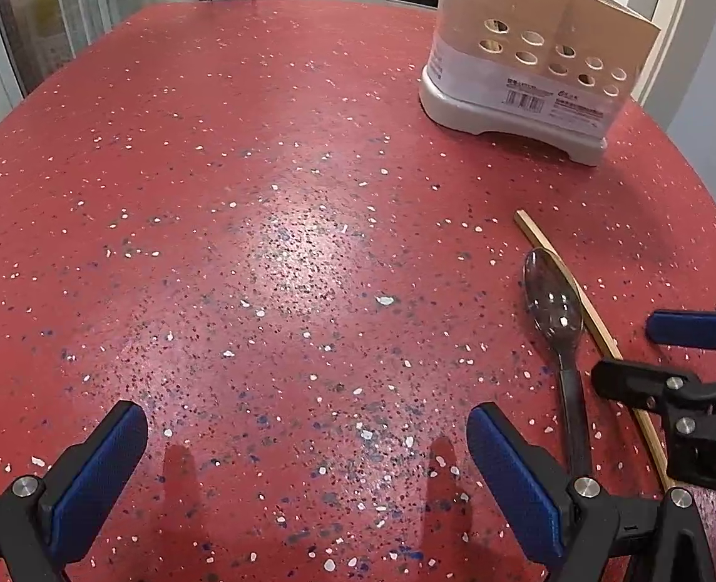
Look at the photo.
[request] Give me the depth of the point at x=437, y=188.
[reply] around 0.210 m
[request] Give me the depth of the point at x=338, y=512.
[reply] around 0.113 m
[request] Give me the depth of the point at x=314, y=505.
[reply] around 0.113 m
[request] Give me the depth of the point at x=418, y=234.
[reply] around 0.187 m
[request] Give me the depth of the point at x=223, y=238.
[reply] around 0.171 m
[request] Give me the depth of the point at x=4, y=398.
[reply] around 0.108 m
[request] the depth at the point at x=392, y=462?
[reply] around 0.125 m
[request] how far the point at x=392, y=462 from the point at x=338, y=512
[reply] around 0.026 m
